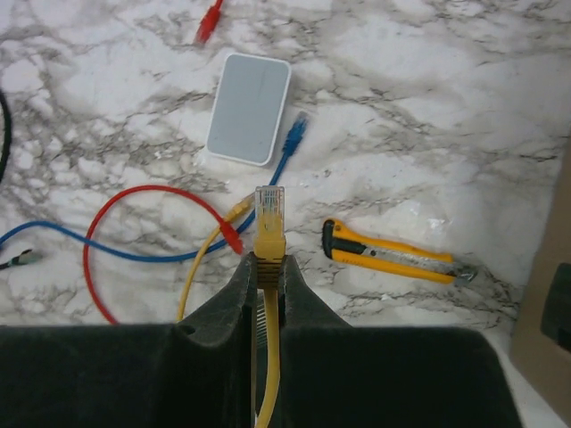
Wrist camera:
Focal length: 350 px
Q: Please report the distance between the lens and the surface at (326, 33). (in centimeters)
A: 35
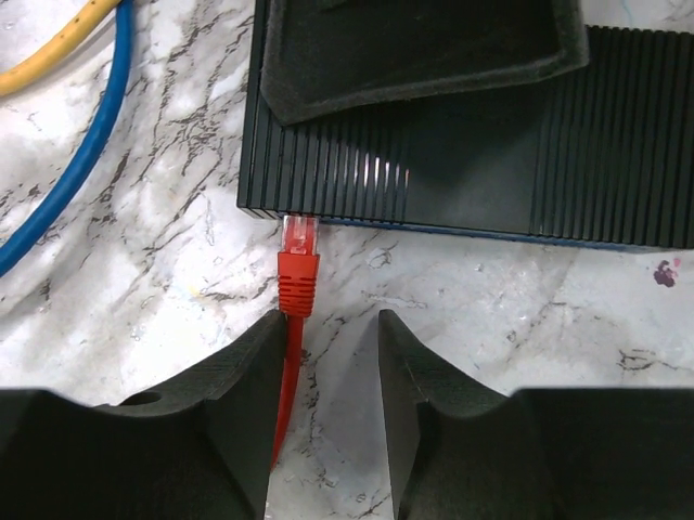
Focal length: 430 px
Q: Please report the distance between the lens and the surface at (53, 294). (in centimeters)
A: 15
